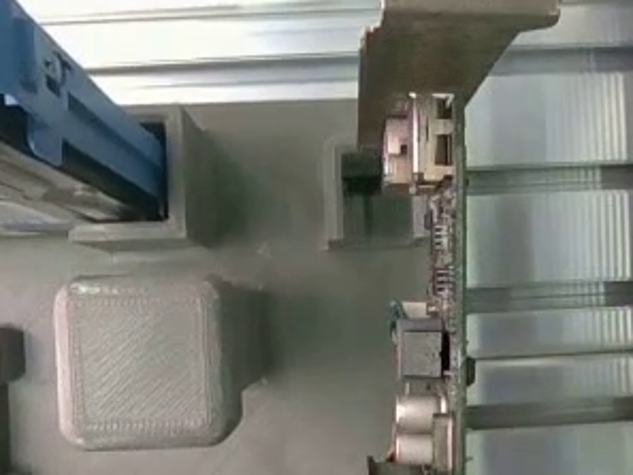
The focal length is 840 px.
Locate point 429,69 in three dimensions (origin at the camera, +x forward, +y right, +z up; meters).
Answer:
(0.133, 0.018, 0.026)

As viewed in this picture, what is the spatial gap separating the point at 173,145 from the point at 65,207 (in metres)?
0.037

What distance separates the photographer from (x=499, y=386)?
28.0 centimetres

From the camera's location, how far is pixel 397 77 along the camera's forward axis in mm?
137

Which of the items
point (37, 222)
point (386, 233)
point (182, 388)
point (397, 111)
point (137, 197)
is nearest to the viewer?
point (182, 388)

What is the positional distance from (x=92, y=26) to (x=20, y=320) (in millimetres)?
101

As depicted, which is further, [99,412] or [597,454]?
[597,454]

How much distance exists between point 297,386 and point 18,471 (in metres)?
0.096

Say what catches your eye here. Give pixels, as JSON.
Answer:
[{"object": "gpu", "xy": [418, 378]}]

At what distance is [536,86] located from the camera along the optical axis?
28.7 cm

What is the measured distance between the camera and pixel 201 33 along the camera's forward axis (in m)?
0.294

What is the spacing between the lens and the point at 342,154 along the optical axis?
0.792ft

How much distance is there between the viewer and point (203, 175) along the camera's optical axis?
269 millimetres

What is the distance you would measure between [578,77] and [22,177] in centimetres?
18.9

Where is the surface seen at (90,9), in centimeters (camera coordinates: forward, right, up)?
(29.7, -7.5, 7.5)

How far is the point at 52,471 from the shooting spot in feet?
0.907

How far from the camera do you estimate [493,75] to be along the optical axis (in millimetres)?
288

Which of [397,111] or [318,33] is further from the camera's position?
[318,33]
